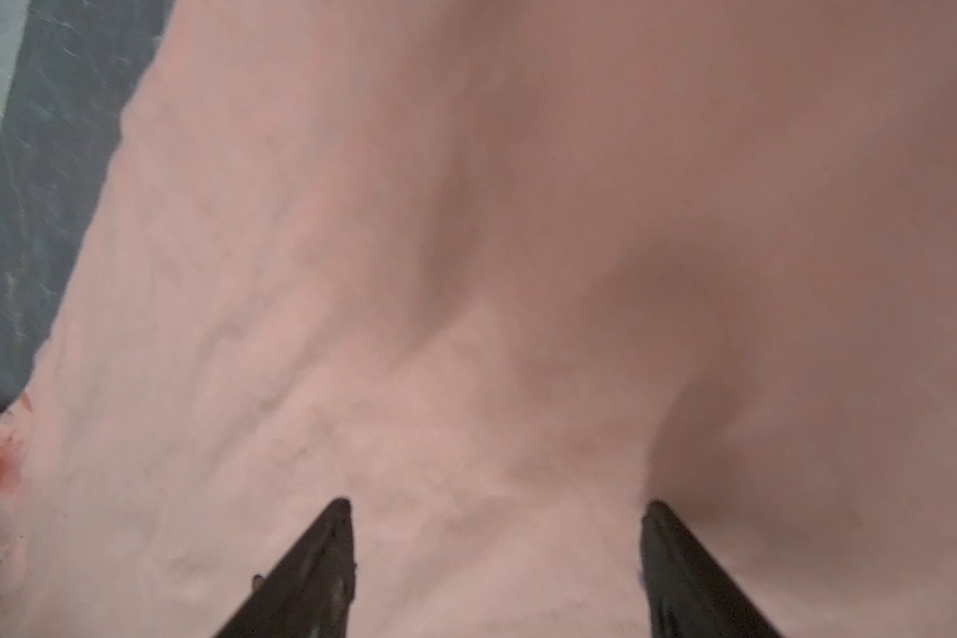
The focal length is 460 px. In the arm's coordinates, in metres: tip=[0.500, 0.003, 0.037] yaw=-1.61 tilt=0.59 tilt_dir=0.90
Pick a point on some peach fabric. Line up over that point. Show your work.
Peach fabric: at (630, 174)
Going straight down, the gripper lands at: (534, 465)
Offset right in the image ~ 0.020 m
Offset up in the image ~ 0.066 m
Image right, in the arm's axes = (cos(yaw), sin(yaw)) = (cos(-1.61), sin(-1.61)) = (-0.039, -0.999)
Image up, in the arm's axes = (-sin(yaw), cos(yaw)) = (0.999, -0.039)
Move = offset right * image right + offset up * image up = 0.020 * (-0.039, -0.999) + 0.066 * (0.999, -0.039) = (0.065, -0.023) m
Goal = tip + move = (0.500, 0.003) + (0.065, -0.023) = (0.565, -0.020) m
Length of the move = sqrt(0.065**2 + (-0.023)**2) = 0.069 m
Lined up already (within 0.02 m)? 0.069 >= 0.02, so no
